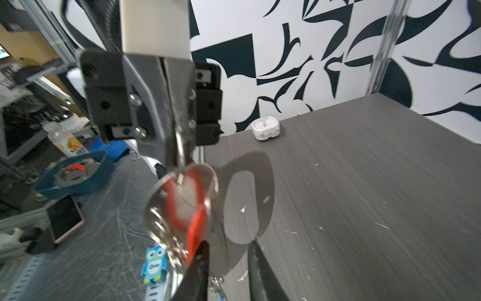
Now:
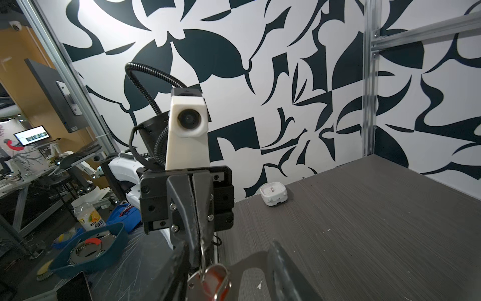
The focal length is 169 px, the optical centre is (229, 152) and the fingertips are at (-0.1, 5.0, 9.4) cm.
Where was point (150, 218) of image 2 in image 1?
[106, 119]
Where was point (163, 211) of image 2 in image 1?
[125, 112]
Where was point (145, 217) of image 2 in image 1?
[97, 118]
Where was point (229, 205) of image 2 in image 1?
[214, 115]
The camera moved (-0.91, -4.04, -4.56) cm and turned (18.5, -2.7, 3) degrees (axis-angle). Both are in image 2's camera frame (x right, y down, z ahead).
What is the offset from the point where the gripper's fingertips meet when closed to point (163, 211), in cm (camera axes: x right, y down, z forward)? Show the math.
Same point in image 1: (125, 112)
Lens distortion: small, but non-square pixels can throw off triangulation
Depth by eye: about 17.9 cm
Right of the camera: about -6.9 cm
Down from the camera: about 5.8 cm
Offset = (right, down, depth) - fingertips = (-6.9, 5.8, 17.9) - (-0.1, 5.0, 9.4) = (-6.8, 0.8, 8.5) cm
If I closed now, would that point be between the fingertips? no
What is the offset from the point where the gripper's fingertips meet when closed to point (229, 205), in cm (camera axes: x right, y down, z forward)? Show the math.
Same point in image 1: (214, 115)
Lens distortion: small, but non-square pixels can throw off triangulation
Depth by eye: about 19.9 cm
Right of the camera: about -0.1 cm
Down from the camera: about 5.8 cm
Offset = (right, down, depth) - fingertips = (-0.1, 5.8, 19.9) - (-0.1, 5.0, 9.4) = (0.0, 0.8, 10.5) cm
If I closed now, would that point be between the fingertips? no
